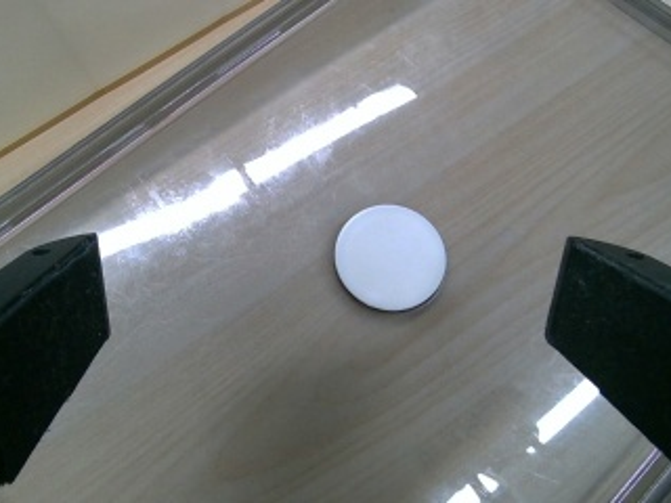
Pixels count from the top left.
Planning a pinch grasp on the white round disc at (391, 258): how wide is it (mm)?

Roughly 36 mm.

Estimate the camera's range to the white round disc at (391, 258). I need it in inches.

About 6 in.

